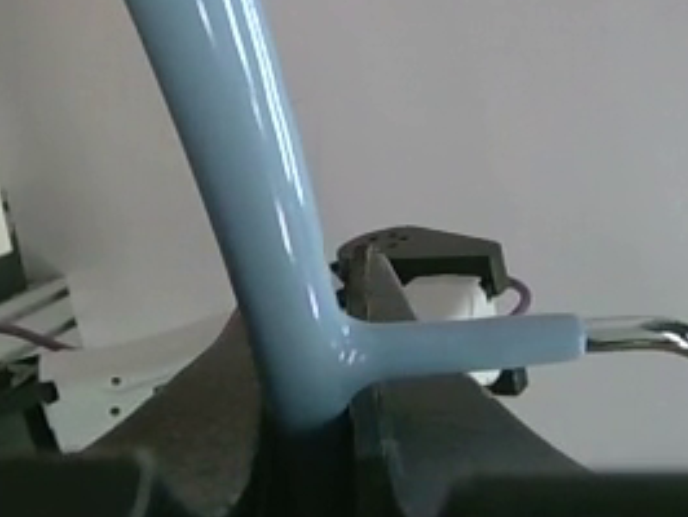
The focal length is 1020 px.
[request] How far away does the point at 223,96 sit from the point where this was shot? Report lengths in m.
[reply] Its depth is about 0.072m.
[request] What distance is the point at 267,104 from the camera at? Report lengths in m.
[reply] Around 0.074m.
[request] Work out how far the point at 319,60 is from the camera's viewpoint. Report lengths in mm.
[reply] Depth: 854mm.
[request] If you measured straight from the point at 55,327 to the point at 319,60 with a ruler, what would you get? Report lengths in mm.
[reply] Somewhere around 341mm.
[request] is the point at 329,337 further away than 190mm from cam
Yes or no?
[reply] no
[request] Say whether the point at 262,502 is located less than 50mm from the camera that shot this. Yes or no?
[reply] no
